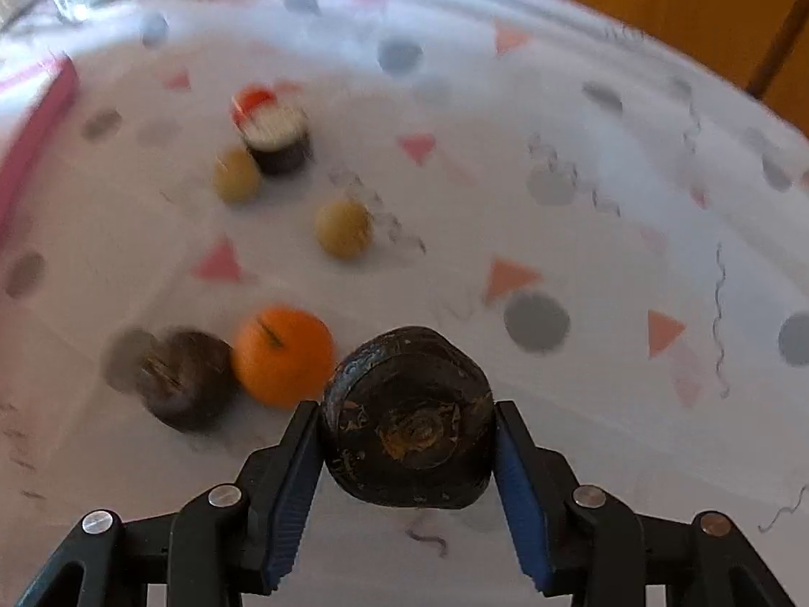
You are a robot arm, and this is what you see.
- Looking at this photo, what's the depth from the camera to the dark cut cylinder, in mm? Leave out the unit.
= 216
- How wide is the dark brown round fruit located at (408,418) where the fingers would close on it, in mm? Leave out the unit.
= 44
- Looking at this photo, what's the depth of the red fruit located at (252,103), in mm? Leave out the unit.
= 233
